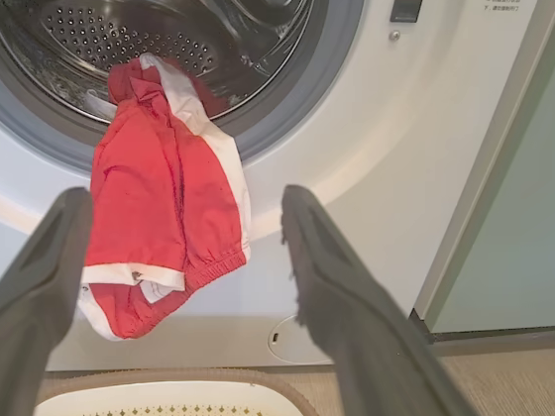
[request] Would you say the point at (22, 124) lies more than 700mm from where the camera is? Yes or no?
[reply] No.
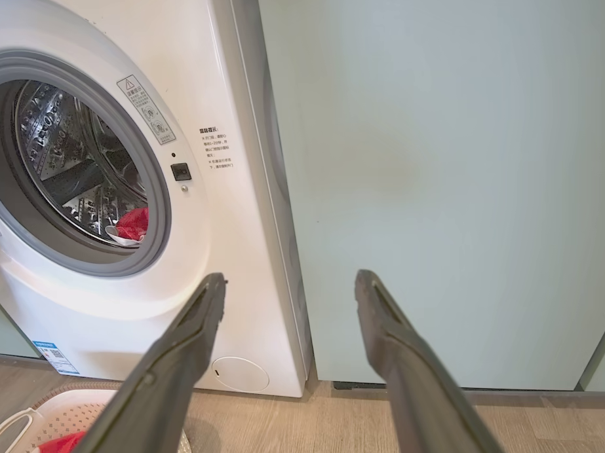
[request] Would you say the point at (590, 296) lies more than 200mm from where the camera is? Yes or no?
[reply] Yes.
